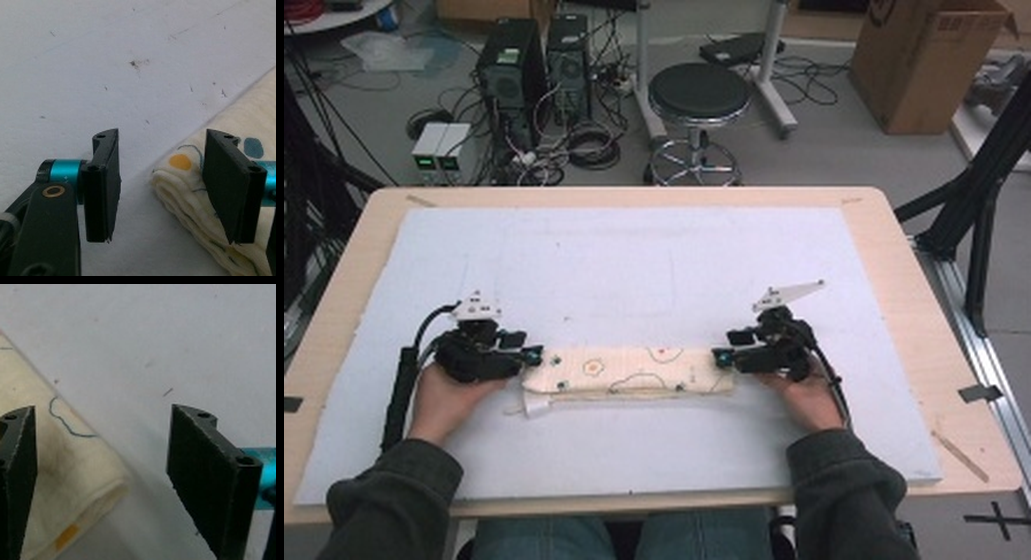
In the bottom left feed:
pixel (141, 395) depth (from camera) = 130 mm
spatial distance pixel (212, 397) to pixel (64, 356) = 61 mm
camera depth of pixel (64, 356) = 141 mm
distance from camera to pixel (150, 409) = 127 mm
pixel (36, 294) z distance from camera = 160 mm
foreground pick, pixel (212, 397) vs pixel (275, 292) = pixel (212, 397)
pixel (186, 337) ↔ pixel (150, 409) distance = 36 mm
